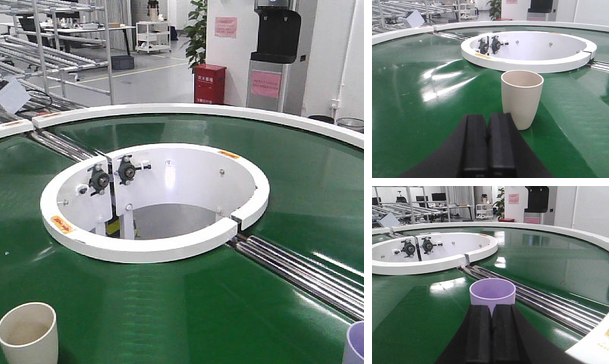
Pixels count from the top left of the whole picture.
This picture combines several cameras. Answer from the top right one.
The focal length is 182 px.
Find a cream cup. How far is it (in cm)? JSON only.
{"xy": [522, 98], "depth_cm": 31.0}
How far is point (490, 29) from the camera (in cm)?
139.7
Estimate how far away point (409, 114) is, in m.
0.402
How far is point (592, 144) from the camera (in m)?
0.322
